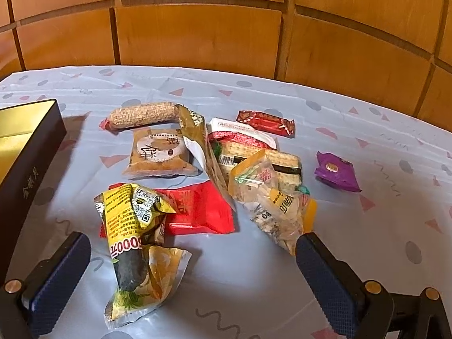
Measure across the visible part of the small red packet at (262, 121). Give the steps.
True size ≈ 8.3 cm
Edges: (237, 115), (295, 130)
Apparent size = √((295 - 237)² + (130 - 115)²) = 60 px
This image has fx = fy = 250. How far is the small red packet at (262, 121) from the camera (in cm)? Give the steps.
Distance = focal length × true size / apparent size = 250 × 8.3 / 60 = 34.6 cm
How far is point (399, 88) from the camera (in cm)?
40.8
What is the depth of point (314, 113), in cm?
37.6
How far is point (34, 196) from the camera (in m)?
0.233
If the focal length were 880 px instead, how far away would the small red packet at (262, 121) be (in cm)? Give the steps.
Distance = focal length × true size / apparent size = 880 × 8.3 / 60 = 121.7 cm
